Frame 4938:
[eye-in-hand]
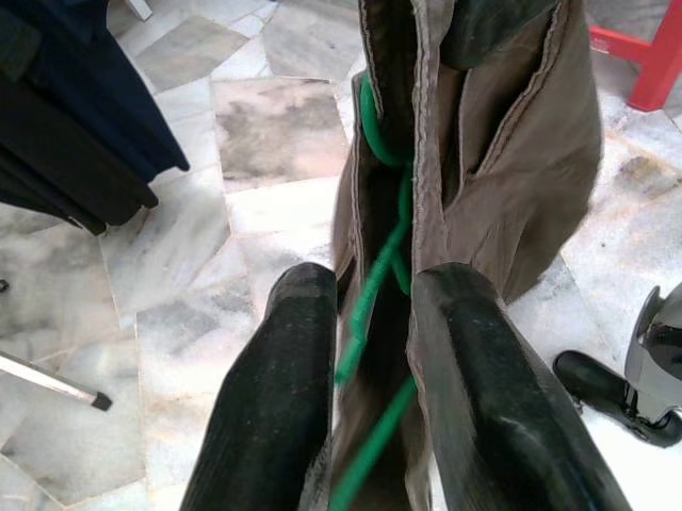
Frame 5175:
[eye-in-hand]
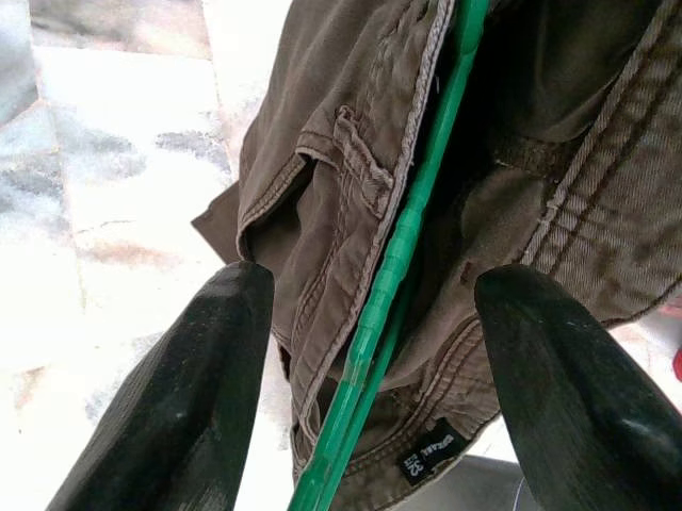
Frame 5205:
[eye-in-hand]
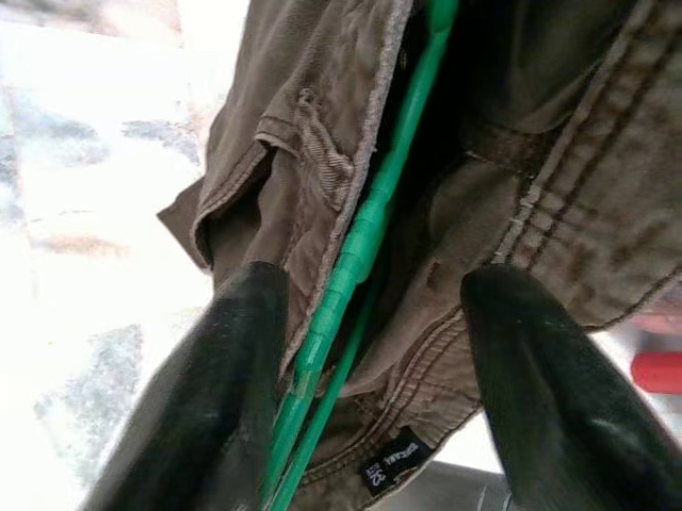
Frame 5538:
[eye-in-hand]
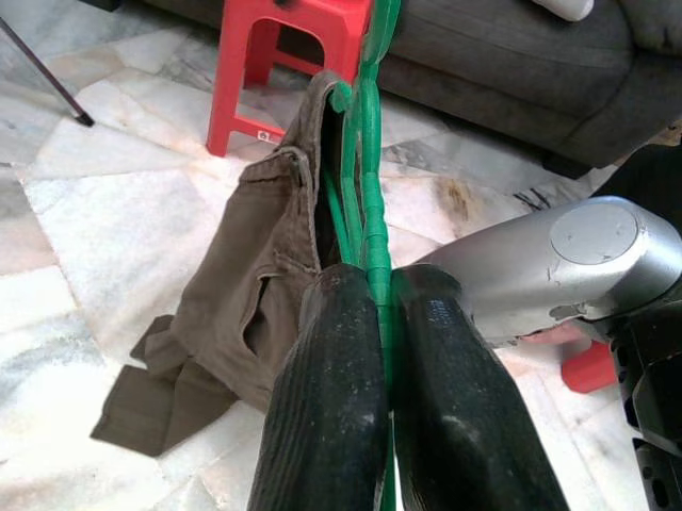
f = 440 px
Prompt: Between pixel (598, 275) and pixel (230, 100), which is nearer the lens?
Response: Pixel (598, 275).

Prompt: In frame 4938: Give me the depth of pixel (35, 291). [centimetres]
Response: 96.3cm.

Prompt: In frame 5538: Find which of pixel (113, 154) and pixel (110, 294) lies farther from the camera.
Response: Pixel (113, 154).

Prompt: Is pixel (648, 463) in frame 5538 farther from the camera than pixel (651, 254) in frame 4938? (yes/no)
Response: No.

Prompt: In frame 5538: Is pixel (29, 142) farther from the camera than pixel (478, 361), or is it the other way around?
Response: Pixel (29, 142).

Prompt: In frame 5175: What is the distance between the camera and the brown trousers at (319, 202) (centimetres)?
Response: 15.6cm.

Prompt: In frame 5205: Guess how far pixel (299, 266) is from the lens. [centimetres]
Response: 11.0cm.

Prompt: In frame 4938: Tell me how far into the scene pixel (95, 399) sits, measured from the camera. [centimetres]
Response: 81.2cm.

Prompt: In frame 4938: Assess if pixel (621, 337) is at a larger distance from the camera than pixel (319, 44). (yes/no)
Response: No.

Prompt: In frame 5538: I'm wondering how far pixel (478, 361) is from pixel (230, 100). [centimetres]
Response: 104.0cm.

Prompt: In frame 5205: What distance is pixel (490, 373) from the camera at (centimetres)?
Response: 8.2cm.

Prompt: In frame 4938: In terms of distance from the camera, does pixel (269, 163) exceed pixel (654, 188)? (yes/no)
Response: Yes.

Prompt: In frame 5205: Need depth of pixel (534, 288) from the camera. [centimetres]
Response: 8.2cm.

